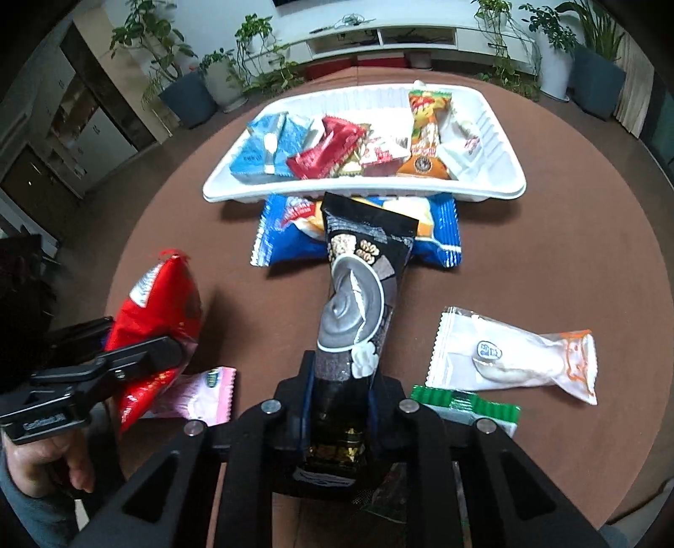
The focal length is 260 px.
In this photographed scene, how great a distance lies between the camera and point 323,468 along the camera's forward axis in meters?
0.08

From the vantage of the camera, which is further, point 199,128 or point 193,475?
point 199,128

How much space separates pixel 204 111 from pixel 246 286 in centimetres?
223.3

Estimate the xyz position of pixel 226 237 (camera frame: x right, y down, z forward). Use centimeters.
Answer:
(-10.5, -5.0, 22.5)

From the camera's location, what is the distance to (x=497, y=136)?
6.24 inches

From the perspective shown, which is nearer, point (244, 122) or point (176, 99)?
point (244, 122)

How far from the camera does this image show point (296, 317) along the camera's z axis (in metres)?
0.17

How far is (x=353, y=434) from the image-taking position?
87mm

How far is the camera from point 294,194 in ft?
0.61

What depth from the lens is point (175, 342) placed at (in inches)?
4.81

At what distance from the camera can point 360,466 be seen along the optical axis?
8.2cm

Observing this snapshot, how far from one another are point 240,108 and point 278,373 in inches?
83.92

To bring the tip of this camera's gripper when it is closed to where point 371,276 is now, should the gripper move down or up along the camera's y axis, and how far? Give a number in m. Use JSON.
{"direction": "up", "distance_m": 0.042}

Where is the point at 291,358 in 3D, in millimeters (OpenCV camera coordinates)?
(-28, 42, 156)

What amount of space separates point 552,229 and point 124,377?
0.973 ft

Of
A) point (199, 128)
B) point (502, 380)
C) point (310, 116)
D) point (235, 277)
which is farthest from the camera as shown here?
point (199, 128)

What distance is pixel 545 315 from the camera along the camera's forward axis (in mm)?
122

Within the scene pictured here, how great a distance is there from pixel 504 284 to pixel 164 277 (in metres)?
0.20

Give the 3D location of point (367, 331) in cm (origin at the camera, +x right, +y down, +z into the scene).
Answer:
(1.1, 1.5, 9.4)

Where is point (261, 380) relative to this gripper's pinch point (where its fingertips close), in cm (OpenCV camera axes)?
(-5.0, 2.1, 2.6)

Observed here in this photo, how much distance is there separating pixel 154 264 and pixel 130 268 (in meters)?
0.07

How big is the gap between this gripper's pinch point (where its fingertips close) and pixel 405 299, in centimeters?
5.7

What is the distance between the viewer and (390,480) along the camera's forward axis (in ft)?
0.33

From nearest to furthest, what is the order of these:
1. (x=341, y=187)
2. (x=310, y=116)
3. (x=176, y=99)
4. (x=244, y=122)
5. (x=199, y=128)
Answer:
(x=341, y=187), (x=310, y=116), (x=244, y=122), (x=176, y=99), (x=199, y=128)

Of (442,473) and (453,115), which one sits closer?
(442,473)

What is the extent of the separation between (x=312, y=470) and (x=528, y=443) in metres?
0.12

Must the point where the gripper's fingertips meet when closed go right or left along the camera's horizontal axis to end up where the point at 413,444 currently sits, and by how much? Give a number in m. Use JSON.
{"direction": "right", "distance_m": 0.020}
